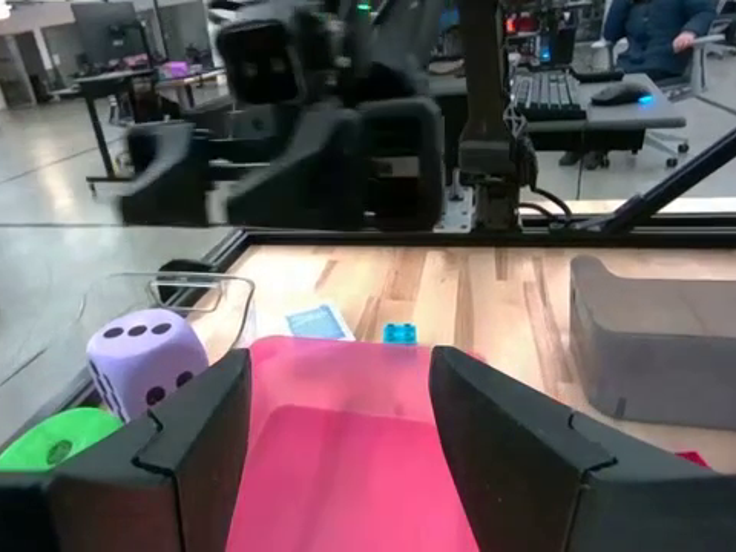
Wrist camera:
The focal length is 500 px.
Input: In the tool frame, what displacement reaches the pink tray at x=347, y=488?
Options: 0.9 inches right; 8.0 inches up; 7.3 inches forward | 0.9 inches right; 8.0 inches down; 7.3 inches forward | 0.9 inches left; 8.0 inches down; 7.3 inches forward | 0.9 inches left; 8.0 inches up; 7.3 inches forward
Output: 0.9 inches right; 8.0 inches down; 7.3 inches forward
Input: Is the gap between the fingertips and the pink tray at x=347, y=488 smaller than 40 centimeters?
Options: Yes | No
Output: Yes
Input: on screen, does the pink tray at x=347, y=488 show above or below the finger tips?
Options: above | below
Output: below
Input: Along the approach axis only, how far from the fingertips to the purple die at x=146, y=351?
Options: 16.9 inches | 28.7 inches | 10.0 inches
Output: 10.0 inches
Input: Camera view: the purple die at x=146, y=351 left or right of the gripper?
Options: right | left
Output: left
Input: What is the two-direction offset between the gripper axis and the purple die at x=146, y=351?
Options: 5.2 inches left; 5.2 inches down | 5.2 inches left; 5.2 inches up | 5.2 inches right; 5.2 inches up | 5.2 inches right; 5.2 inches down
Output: 5.2 inches left; 5.2 inches down
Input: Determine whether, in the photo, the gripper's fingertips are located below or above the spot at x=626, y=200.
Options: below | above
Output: below
